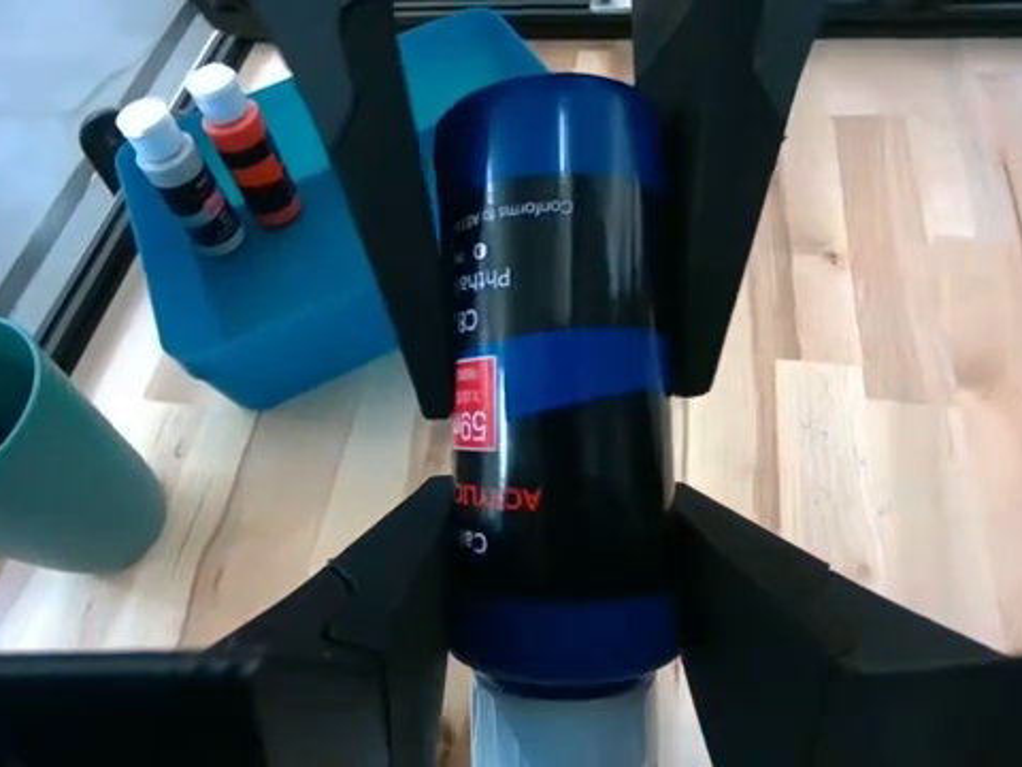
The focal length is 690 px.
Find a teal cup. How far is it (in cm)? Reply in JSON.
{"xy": [58, 503], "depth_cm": 27.8}
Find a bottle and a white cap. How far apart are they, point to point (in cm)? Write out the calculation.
Bottle: pixel (173, 167), depth ≈ 38.5 cm
White cap: pixel (211, 84), depth ≈ 37.8 cm
Gap in the image plane ≈ 5.0 cm
Depth gap = 38.5 - 37.8 = 0.7 cm
Total distance = √(gap in the image plane² + depth gap²) = √(5.0² + 0.7²) = 5.0 cm
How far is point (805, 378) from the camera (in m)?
0.356
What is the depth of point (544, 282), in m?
0.084
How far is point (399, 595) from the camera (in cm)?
6.9
